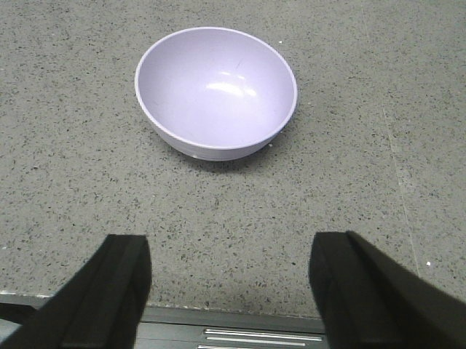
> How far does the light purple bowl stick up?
In this pose, the height of the light purple bowl is 58 millimeters.
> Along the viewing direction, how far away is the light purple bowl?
By my estimate, the light purple bowl is 341 millimeters from the camera.
